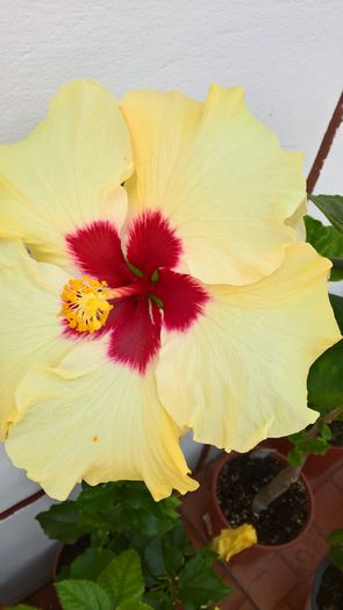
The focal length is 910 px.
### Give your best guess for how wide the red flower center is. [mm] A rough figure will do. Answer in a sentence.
I'd put it at 60 millimeters.

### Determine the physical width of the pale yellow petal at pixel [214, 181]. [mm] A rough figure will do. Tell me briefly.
Approximately 87 millimeters.

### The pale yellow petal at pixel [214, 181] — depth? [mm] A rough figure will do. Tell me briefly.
Somewhere near 360 millimeters.

